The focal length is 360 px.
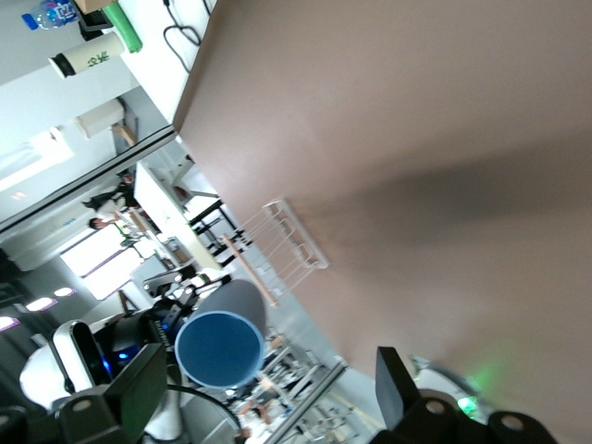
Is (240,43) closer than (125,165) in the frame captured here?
Yes

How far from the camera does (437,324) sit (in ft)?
2.499

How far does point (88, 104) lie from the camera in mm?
2871

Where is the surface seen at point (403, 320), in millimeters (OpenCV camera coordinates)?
(255, 235, 865)

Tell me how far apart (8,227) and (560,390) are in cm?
138.8

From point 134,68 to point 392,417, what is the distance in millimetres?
1345

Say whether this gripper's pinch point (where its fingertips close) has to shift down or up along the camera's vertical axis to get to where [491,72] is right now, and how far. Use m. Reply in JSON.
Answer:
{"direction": "up", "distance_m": 0.216}

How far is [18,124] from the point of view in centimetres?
249.9

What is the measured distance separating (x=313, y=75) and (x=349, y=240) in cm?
38.3

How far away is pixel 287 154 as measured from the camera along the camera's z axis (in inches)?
31.12

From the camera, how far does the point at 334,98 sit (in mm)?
566

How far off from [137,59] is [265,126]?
0.628 m

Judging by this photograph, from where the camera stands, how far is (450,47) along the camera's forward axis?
1.253 feet

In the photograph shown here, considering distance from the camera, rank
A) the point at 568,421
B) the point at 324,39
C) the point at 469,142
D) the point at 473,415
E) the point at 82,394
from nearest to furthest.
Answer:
the point at 82,394 → the point at 469,142 → the point at 324,39 → the point at 568,421 → the point at 473,415

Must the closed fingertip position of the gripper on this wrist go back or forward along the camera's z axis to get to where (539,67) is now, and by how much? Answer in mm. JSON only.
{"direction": "forward", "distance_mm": 168}

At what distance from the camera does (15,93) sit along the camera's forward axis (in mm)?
2204

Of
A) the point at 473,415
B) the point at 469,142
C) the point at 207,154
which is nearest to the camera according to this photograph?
the point at 469,142

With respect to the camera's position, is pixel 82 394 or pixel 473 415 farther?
pixel 473 415

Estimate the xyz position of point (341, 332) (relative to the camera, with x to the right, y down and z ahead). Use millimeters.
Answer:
(156, 393, 1289)

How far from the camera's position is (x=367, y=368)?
133.1cm

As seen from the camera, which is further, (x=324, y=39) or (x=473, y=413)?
(x=473, y=413)

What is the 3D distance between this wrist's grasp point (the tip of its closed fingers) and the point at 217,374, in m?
0.159

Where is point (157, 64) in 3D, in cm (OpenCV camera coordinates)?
(-40.1, -45.4, 101.3)

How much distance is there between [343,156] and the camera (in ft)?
2.105

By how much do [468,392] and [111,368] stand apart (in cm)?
79.5

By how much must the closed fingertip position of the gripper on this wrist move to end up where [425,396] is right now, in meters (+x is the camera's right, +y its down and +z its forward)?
(0.050, -0.007, -0.055)

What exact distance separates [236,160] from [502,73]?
0.772 m
